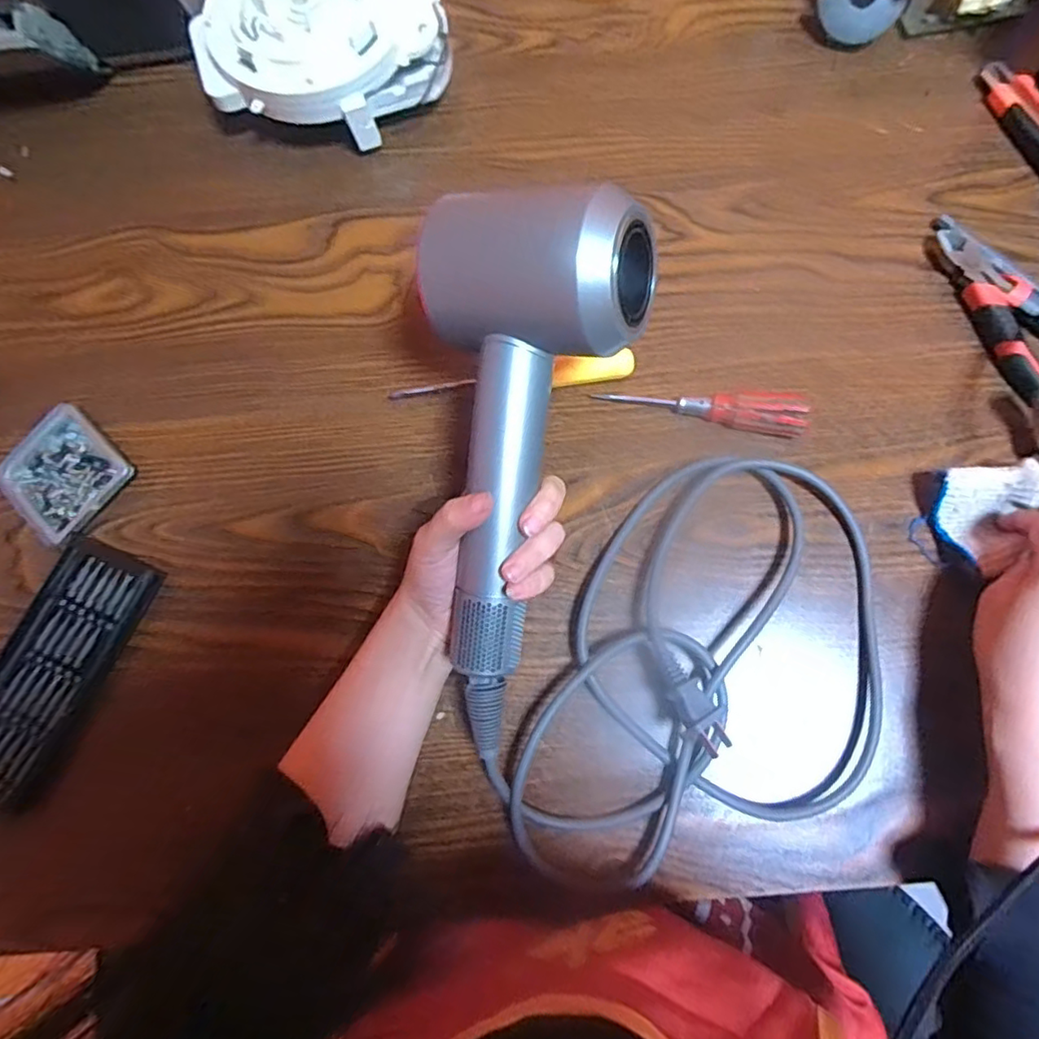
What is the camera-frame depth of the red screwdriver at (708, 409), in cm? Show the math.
Edge pixels: (593, 399), (803, 399)
Physical size across the view ≈ 14.0 cm
Size in the image = 803 - 593 = 210 px
Focal length ≈ 590 px
Depth = focal length · physical size / size in the image = 590 · 14.0 / 210 = 39.3 cm
